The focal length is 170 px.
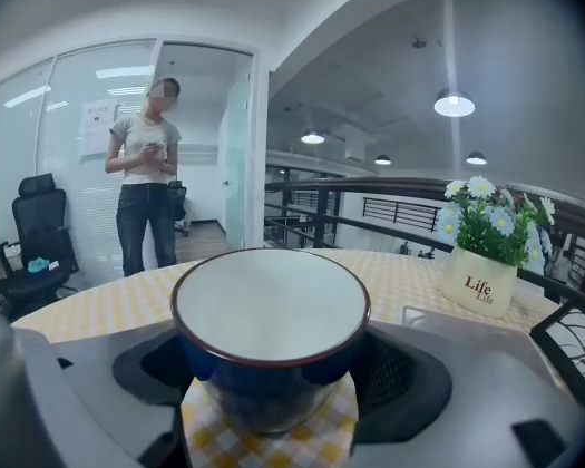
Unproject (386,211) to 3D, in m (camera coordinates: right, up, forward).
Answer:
(3.358, 0.826, 5.707)

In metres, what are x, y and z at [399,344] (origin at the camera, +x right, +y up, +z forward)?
(0.054, -0.054, 0.068)

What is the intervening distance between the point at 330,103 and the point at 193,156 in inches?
133.57

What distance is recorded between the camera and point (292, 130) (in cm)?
413.6

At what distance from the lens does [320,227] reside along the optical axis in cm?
110.5

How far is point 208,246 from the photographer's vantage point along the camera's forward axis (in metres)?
2.497

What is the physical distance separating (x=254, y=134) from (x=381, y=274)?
156.6cm

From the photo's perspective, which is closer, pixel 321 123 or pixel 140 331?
pixel 140 331

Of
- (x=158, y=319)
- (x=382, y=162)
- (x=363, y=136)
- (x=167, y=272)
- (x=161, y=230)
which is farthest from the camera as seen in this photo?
(x=382, y=162)

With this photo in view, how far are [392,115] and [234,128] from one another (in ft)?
11.720

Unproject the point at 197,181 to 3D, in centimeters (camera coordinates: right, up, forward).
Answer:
(-232.8, 134.5, 371.2)

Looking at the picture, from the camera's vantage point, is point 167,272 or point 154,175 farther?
point 154,175

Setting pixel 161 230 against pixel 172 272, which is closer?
pixel 172 272

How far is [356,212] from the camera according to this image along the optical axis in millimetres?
6365

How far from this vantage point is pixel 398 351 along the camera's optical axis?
2.62 inches

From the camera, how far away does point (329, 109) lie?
3.437 m

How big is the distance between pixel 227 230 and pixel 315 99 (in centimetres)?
330.0

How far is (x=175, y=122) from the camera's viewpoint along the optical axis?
2.972 meters

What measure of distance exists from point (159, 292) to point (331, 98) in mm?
4197

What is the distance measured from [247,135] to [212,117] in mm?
3193

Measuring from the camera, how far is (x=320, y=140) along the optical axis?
11.468 ft

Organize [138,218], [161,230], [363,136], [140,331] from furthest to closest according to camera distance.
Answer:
[363,136], [161,230], [138,218], [140,331]

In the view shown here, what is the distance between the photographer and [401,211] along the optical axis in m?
5.219
